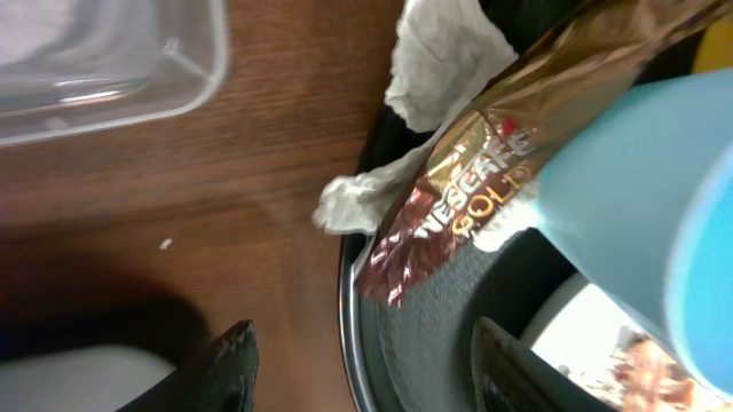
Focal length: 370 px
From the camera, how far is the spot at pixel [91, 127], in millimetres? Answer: Roughly 138 mm from the viewpoint.
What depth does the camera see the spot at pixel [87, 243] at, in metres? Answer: Maybe 0.150 m.
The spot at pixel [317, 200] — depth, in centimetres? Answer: Estimated at 15.2 cm.
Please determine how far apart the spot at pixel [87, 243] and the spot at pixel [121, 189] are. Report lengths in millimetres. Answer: ~28 mm
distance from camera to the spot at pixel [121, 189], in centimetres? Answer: Estimated at 14.5 cm.
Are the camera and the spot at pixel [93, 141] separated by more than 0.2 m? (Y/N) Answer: N.
